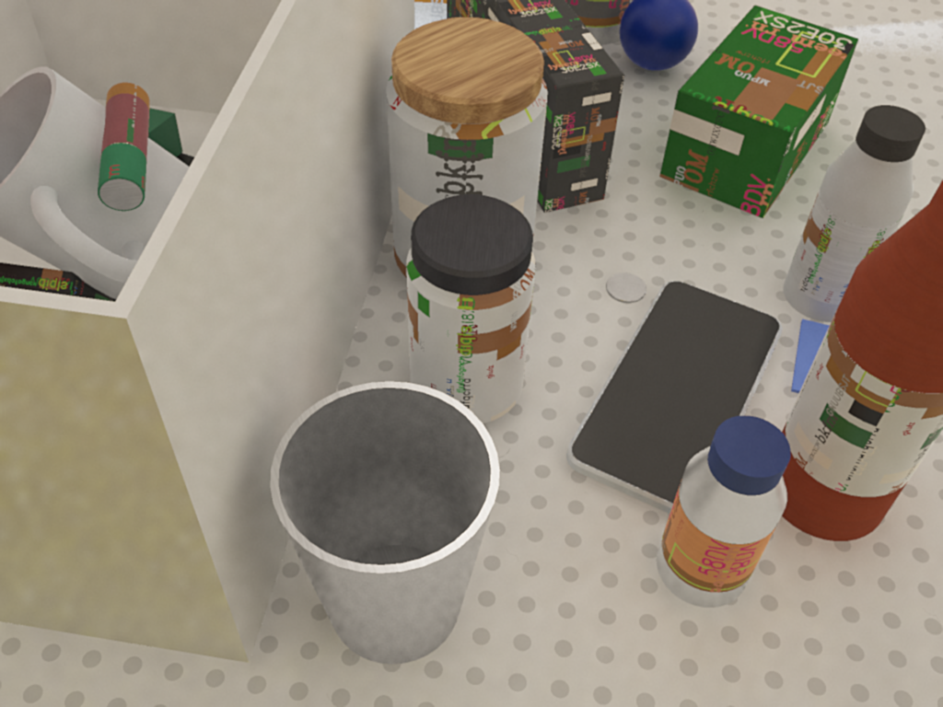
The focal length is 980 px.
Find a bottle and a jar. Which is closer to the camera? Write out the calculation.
Bottle: pixel (725, 513), depth: about 39.3 cm
Jar: pixel (463, 119), depth: about 47.1 cm
Comparison: 39.3 < 47.1
Closer: bottle
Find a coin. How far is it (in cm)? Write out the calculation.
Pixel: (625, 287)
Edge pixels: (606, 287), (646, 287)
Size in pixels = 646 - 606 = 40 px
Physical size: about 2.3 cm
Depth = focal length * physical size / size in pixels = 980 * 2.3 / 40 = 56.4 cm
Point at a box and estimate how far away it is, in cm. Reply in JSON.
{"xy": [755, 109], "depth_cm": 58.4}
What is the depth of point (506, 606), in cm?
44.4
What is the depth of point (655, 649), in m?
0.432
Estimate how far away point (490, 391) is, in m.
0.485
